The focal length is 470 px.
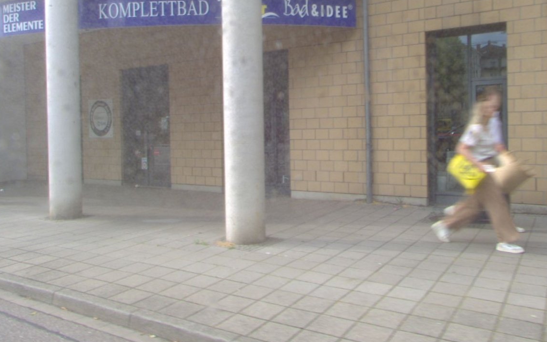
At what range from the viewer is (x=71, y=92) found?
25.6 feet

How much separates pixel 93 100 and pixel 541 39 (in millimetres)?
10861

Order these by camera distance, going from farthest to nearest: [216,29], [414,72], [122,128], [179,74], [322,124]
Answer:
[122,128]
[179,74]
[216,29]
[322,124]
[414,72]

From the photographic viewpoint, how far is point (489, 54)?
10.6 meters

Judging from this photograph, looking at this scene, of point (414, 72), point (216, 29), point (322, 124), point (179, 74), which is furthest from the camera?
point (179, 74)

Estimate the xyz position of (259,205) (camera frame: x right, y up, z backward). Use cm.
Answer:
(-17, -40, -585)

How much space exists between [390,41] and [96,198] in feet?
22.4

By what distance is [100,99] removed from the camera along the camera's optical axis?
12847 millimetres

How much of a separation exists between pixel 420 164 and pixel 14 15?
7.97m

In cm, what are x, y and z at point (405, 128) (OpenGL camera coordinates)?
(236, 72, -837)

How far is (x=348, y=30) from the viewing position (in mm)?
8749

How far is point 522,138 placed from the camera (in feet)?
24.3

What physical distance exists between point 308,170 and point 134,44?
229 inches

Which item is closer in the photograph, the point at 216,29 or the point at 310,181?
the point at 310,181

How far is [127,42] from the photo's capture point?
12129 mm

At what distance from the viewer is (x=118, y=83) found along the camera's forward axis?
1245 cm

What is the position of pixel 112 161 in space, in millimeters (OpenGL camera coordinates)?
(-4322, 271, -12783)

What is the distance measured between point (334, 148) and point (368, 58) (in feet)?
5.85

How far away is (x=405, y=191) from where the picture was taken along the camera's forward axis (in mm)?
8472

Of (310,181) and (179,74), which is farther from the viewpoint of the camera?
(179,74)

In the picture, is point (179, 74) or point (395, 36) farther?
point (179, 74)

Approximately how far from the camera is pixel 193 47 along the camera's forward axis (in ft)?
35.9

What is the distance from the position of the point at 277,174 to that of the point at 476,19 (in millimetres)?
4949
